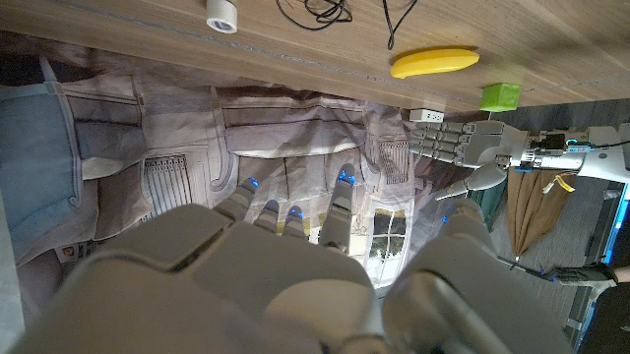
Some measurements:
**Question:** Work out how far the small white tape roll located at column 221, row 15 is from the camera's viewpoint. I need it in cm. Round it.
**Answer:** Depth: 30 centimeters.

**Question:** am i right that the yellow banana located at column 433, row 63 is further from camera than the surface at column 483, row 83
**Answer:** No

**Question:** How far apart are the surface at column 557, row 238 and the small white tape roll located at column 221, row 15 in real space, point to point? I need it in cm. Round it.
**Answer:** Straight line: 235 centimeters.

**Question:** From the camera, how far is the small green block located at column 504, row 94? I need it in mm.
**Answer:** Approximately 549 millimeters.

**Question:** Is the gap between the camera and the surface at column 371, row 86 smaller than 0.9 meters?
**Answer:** Yes

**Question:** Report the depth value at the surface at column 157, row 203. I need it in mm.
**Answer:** The camera is 616 millimeters from the surface at column 157, row 203.

